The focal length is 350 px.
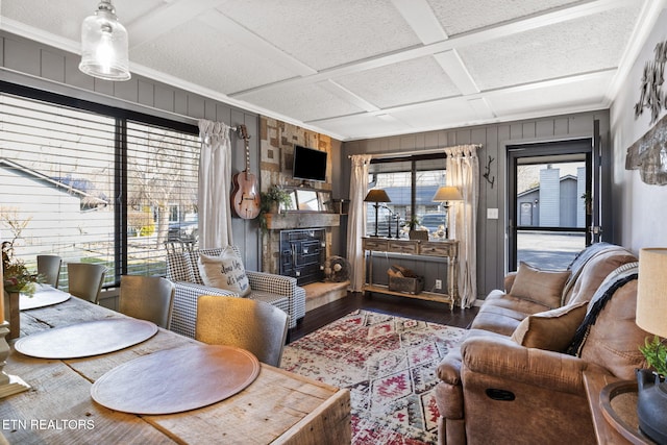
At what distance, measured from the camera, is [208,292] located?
2717 millimetres

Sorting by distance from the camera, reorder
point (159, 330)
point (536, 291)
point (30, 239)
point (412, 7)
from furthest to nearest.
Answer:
point (536, 291)
point (30, 239)
point (412, 7)
point (159, 330)

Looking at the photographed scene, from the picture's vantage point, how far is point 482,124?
4.55 m

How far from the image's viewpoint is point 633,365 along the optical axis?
50.5 inches

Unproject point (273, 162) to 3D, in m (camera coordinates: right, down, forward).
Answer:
(-0.76, -0.77, 4.40)

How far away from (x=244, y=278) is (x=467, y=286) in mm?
2912

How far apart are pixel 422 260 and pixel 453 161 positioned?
57.6 inches

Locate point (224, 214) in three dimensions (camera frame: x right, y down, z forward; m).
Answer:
(-1.14, -0.09, 3.65)

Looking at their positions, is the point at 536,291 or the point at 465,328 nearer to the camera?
the point at 536,291

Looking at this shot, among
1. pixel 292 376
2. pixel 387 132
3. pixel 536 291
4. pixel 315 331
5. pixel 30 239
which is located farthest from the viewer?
pixel 387 132

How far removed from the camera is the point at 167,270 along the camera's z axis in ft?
9.93

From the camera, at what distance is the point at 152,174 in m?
3.18

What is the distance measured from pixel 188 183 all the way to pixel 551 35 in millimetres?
3247

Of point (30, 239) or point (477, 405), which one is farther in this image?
point (30, 239)

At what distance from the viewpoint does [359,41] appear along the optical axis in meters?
2.41

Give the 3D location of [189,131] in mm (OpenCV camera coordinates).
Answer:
(-1432, -899, 3447)

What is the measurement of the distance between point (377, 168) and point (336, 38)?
10.8ft

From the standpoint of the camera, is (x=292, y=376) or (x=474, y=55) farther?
(x=474, y=55)

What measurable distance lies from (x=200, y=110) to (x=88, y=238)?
1.59 meters

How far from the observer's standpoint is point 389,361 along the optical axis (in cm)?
285

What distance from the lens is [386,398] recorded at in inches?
90.0

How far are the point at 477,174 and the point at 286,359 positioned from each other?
131 inches

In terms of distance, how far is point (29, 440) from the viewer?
73 centimetres
